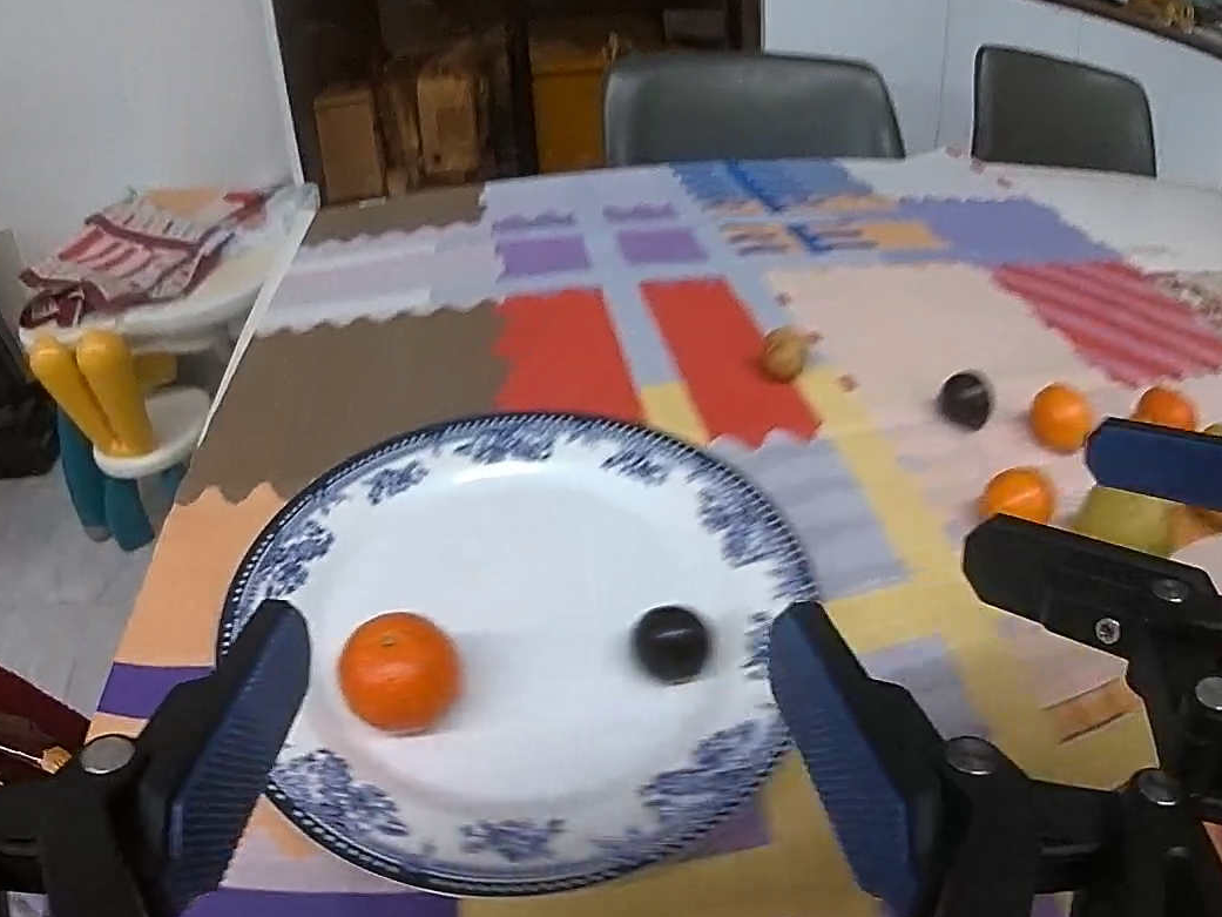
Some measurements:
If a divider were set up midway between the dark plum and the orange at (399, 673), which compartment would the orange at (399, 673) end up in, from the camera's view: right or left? Left
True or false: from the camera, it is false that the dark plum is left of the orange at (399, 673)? True
